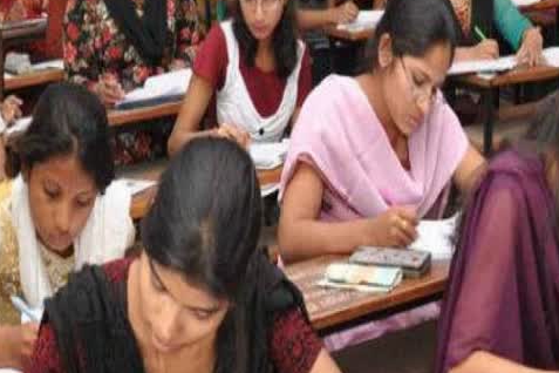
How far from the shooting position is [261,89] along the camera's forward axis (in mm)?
3593

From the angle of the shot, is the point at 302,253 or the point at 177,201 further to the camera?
the point at 302,253

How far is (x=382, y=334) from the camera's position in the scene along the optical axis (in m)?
2.67

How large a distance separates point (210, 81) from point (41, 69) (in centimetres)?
155

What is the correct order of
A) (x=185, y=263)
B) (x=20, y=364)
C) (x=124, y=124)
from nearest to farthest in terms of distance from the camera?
(x=185, y=263), (x=20, y=364), (x=124, y=124)

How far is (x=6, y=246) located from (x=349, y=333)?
0.81 meters

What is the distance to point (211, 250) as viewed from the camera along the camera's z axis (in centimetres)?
143

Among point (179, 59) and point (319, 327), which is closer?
point (319, 327)

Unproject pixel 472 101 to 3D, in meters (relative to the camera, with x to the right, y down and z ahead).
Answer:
(0.77, -0.34, 4.80)

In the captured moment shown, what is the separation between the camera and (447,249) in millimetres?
2486

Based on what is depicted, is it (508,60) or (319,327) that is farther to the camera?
(508,60)

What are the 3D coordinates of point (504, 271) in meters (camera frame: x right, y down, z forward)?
(0.35, 0.13, 1.87)

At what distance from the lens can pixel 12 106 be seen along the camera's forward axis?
3.85 meters

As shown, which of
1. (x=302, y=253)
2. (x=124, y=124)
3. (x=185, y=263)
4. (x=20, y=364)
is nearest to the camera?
(x=185, y=263)

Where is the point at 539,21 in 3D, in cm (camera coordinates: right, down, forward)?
(138, -87, 636)

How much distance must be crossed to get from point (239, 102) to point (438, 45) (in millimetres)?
1152

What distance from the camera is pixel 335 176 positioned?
104 inches

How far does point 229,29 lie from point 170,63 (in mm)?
718

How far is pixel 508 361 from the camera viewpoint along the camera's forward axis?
1.81 m

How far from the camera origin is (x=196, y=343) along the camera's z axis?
161 centimetres

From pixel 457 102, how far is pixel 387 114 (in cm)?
213

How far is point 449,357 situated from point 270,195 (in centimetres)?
146

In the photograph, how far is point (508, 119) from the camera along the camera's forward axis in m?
4.60
